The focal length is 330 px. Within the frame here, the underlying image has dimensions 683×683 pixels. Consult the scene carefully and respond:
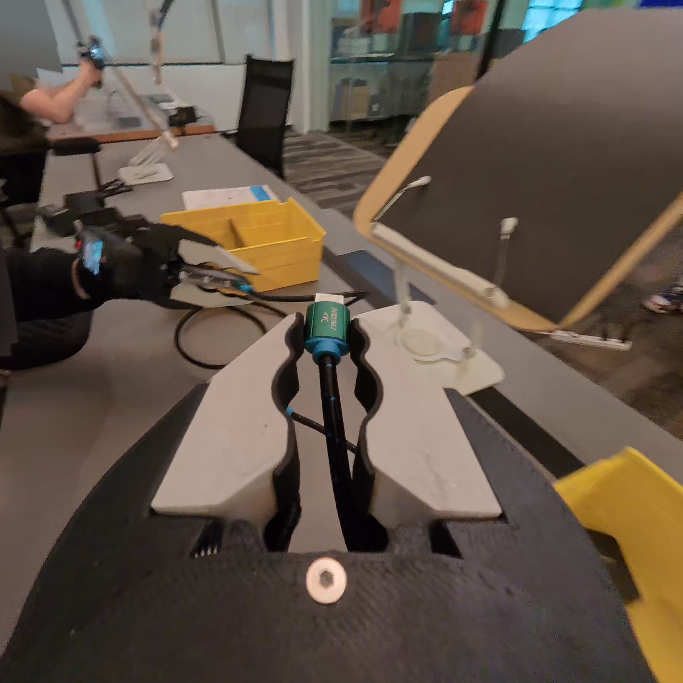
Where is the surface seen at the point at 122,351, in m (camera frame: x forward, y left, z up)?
(0.512, 0.353, -0.017)

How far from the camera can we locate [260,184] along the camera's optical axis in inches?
47.26

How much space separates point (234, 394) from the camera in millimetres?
89

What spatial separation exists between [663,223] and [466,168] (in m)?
0.21

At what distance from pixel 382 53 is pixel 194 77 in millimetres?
2532

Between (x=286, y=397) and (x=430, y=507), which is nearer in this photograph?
(x=430, y=507)

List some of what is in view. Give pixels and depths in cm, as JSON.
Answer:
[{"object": "green HDMI plug", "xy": [326, 320], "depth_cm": 13.1}, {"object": "tilted dark board", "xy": [550, 173], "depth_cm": 38.0}, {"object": "switch", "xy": [204, 277], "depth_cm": 38.7}]

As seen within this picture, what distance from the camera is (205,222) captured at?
712 mm

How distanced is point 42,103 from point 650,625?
2.62m

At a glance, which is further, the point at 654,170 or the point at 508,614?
the point at 654,170

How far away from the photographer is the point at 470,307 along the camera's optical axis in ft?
2.12

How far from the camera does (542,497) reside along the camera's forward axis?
0.219 feet

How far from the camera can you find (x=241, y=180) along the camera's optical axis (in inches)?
48.36

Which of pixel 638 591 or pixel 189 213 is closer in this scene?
pixel 638 591

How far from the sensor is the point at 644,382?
149.5 cm

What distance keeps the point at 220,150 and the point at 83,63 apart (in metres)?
0.78

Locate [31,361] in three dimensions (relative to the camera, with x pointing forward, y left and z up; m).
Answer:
(0.470, 0.464, -0.031)

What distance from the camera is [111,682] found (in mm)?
37
